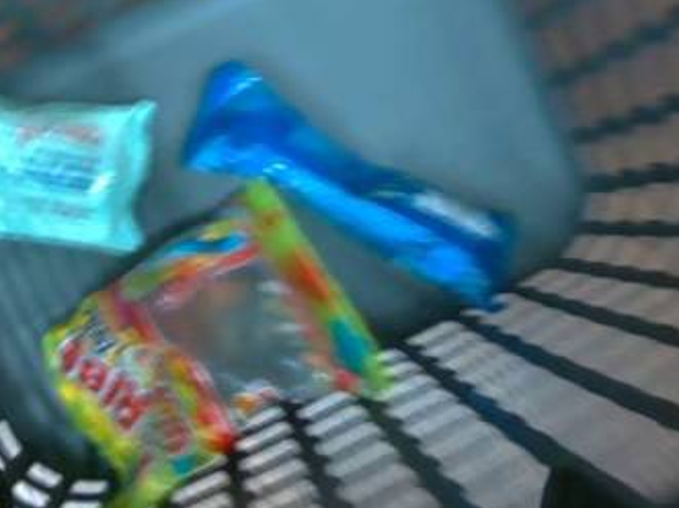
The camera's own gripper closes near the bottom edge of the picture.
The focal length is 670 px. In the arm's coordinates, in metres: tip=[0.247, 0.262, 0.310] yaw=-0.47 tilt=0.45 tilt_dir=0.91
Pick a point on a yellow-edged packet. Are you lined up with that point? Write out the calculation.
Yellow-edged packet: pixel (202, 341)
Where the gripper would land: (216, 326)
Offset right in the picture ≈ -0.008 m
Offset up in the picture ≈ -0.007 m
Picture right, in the arm's axes = (cos(yaw), sin(yaw)) = (cos(-0.47), sin(-0.47)) = (0.892, -0.453)
Picture up, in the arm's axes = (-sin(yaw), cos(yaw)) = (0.453, 0.892)
Move = offset right × picture right + offset up × picture up = -0.008 × (0.892, -0.453) + (-0.007) × (0.453, 0.892) = (-0.010, -0.003) m
Target = tip + move = (0.247, 0.262) + (-0.010, -0.003) = (0.237, 0.259) m
Distance to move = √((-0.010)² + (-0.003)²) = 0.010 m
Lined up (within 0.02 m)? 0.010 < 0.02, so yes
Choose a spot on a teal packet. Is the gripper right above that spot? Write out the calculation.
Teal packet: pixel (19, 158)
Where the gripper would land: (216, 326)
Offset right in the picture ≈ -0.103 m
Offset up in the picture ≈ 0.087 m
Picture right, in the arm's axes = (cos(yaw), sin(yaw)) = (cos(-0.47), sin(-0.47)) = (0.892, -0.453)
Picture up, in the arm's axes = (-sin(yaw), cos(yaw)) = (0.453, 0.892)
Move = offset right × picture right + offset up × picture up = -0.103 × (0.892, -0.453) + 0.087 × (0.453, 0.892) = (-0.052, 0.124) m
Target = tip + move = (0.247, 0.262) + (-0.052, 0.124) = (0.195, 0.386) m
Distance to move = √((-0.052)² + 0.124²) = 0.134 m
Lined up (within 0.02 m)? 0.134 ≥ 0.02, so no
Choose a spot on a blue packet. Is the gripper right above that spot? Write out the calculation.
Blue packet: pixel (355, 205)
Where the gripper would land: (216, 326)
Offset right in the picture ≈ 0.073 m
Offset up in the picture ≈ 0.065 m
Picture right, in the arm's axes = (cos(yaw), sin(yaw)) = (cos(-0.47), sin(-0.47)) = (0.892, -0.453)
Picture up, in the arm's axes = (-sin(yaw), cos(yaw)) = (0.453, 0.892)
Move = offset right × picture right + offset up × picture up = 0.073 × (0.892, -0.453) + 0.065 × (0.453, 0.892) = (0.095, 0.025) m
Target = tip + move = (0.247, 0.262) + (0.095, 0.025) = (0.342, 0.287) m
Distance to move = √(0.095² + 0.025²) = 0.098 m
Lined up (within 0.02 m)? 0.098 ≥ 0.02, so no
